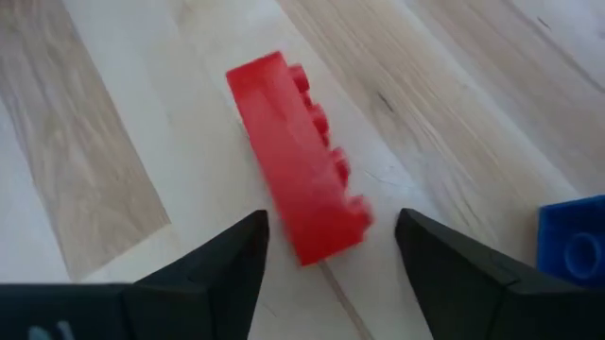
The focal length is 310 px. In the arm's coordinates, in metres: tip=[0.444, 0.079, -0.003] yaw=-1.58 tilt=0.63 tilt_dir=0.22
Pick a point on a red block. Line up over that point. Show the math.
Red block: pixel (326, 217)
Where the gripper would land: (335, 223)
Offset right in the picture: about -0.001 m
Offset up in the picture: about -0.001 m
Picture right, in the arm's axes = (cos(yaw), sin(yaw)) = (cos(-1.58), sin(-1.58)) = (-0.009, -1.000)
Picture up, in the arm's axes = (-sin(yaw), cos(yaw)) = (1.000, -0.009)
Move = offset right * picture right + offset up * picture up = -0.001 * (-0.009, -1.000) + (-0.001) * (1.000, -0.009) = (-0.001, 0.001) m
Target = tip + move = (0.444, 0.079) + (-0.001, 0.001) = (0.443, 0.080) m
Length of the move = sqrt((-0.001)^2 + 0.001^2) = 0.001 m
Lined up to begin with (within 0.02 m)? 0.001 < 0.02, so yes
